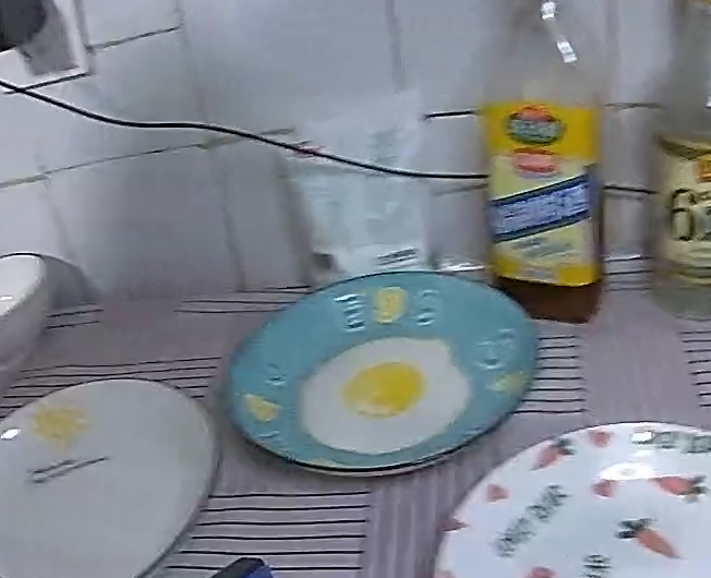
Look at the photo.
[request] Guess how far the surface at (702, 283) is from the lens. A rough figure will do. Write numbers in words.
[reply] five hundred seventeen millimetres
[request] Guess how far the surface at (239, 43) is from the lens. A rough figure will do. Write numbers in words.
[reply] five hundred sixty-six millimetres
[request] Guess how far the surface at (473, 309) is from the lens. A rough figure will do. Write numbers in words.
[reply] five hundred forty-seven millimetres
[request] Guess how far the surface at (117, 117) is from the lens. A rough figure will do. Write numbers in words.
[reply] six hundred seven millimetres
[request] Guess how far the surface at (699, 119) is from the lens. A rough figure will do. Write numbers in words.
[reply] four hundred sixty-eight millimetres
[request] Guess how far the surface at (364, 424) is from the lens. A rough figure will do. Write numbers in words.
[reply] four hundred ninety-two millimetres
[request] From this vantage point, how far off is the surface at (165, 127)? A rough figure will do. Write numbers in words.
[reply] six hundred five millimetres
